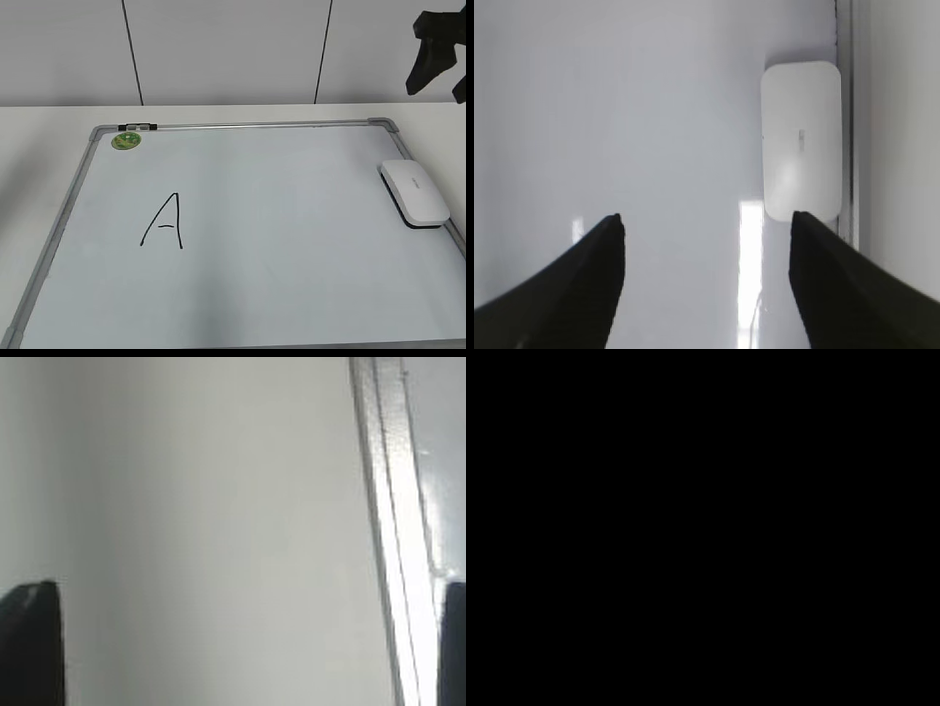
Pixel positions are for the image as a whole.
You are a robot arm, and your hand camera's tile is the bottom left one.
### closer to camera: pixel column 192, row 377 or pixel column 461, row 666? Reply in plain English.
I'd say pixel column 461, row 666.

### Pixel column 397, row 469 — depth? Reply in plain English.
Pixel column 397, row 469 sits about 0.308 m away.

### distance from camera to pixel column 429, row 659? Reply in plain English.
0.320 m, roughly.

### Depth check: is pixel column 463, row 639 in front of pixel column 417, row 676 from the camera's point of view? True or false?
True.

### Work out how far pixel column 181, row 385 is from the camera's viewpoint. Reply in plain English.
It's about 0.313 m away.

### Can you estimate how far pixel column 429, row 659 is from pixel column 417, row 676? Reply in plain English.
It comes to 0.008 m.

